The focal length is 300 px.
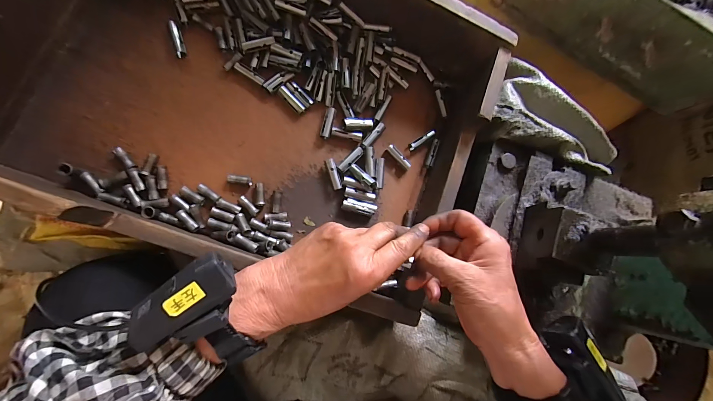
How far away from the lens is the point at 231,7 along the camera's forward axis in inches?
13.59

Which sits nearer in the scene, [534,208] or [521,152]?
[534,208]

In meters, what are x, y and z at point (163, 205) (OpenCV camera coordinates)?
(-0.201, 0.006, 0.314)

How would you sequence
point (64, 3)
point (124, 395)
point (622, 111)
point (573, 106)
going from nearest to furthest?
point (124, 395) → point (64, 3) → point (573, 106) → point (622, 111)

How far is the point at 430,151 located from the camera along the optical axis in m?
0.385

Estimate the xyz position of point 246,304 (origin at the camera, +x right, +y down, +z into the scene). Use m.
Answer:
(-0.087, 0.083, 0.240)

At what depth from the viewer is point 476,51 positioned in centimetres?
35.5

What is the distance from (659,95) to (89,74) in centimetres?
73.6

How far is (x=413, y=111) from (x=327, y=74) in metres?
0.117

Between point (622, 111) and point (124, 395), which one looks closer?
point (124, 395)

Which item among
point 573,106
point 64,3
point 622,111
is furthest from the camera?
point 622,111

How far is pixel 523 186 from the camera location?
0.353 metres

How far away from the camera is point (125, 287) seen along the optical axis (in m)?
0.275

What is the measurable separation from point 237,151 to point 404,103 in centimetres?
21.3

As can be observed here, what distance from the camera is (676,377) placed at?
567mm

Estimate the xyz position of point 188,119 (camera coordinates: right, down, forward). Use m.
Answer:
(-0.186, -0.090, 0.335)

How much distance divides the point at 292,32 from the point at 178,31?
12.3 cm

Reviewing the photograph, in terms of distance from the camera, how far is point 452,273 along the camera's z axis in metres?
0.246

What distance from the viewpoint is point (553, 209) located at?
29.8 centimetres

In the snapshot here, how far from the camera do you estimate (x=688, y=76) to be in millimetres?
407

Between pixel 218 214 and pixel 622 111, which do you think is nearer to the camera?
pixel 218 214

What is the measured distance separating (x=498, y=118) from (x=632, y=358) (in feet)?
1.923

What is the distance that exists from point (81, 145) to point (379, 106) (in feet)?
1.047
